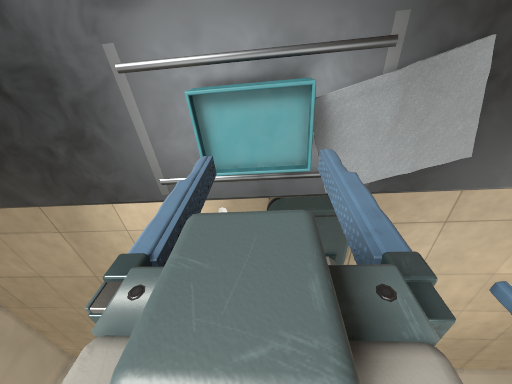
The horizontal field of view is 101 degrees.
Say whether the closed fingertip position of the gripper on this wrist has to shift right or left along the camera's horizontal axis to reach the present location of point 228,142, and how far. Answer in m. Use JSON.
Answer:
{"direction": "left", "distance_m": 0.047}

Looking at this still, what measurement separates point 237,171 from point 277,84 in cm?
13.0

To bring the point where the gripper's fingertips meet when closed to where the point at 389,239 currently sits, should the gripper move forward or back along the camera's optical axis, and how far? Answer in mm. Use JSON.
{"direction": "back", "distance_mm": 86}

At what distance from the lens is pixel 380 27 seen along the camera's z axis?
0.820 ft

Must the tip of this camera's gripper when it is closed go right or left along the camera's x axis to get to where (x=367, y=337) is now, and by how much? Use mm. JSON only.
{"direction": "right", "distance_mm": 17}

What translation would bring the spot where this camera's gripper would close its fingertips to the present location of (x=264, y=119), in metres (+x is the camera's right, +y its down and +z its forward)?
(0.004, -0.075, 0.120)

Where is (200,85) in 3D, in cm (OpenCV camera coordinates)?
(-7.7, -14.8, 29.5)

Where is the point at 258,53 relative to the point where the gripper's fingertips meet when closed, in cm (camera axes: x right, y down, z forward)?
(-0.4, -15.2, 10.1)

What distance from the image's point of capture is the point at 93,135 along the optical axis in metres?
0.344

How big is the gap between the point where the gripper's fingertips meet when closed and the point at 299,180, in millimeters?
215

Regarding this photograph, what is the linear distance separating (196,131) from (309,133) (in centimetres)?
15.2

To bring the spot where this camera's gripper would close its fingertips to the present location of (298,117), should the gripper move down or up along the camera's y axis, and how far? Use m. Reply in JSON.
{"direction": "up", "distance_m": 0.076}

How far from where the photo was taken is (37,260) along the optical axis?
1844 millimetres

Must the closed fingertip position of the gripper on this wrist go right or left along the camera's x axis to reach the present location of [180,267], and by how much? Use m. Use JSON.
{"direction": "left", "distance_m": 0.022}

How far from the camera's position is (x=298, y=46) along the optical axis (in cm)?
26.3

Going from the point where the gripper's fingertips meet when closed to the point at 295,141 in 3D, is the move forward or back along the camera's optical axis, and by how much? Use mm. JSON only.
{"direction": "forward", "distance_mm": 135}

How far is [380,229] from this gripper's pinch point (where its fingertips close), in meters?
0.100

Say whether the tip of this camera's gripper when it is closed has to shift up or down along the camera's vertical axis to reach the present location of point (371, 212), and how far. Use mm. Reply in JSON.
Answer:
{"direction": "down", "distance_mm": 32}

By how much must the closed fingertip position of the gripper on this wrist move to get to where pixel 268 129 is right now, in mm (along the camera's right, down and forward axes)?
(10, -64, 128)

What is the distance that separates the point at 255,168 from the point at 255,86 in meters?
0.115
